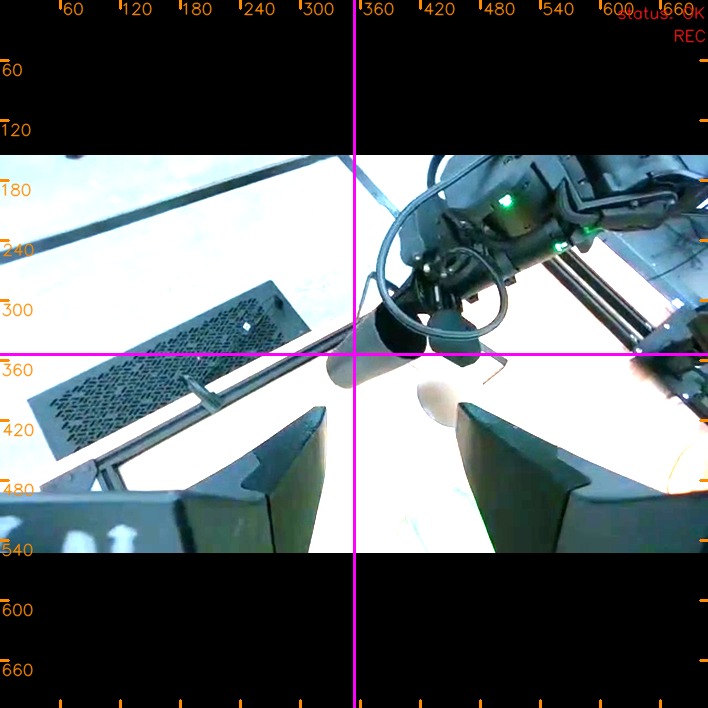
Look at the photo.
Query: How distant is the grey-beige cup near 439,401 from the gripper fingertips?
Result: The gap between the jaw tips and the grey-beige cup near 439,401 is about 386 millimeters.
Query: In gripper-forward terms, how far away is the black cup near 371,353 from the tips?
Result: The black cup near 371,353 lies ahead of the gripper tips, along the gripper axis, by 284 millimeters.
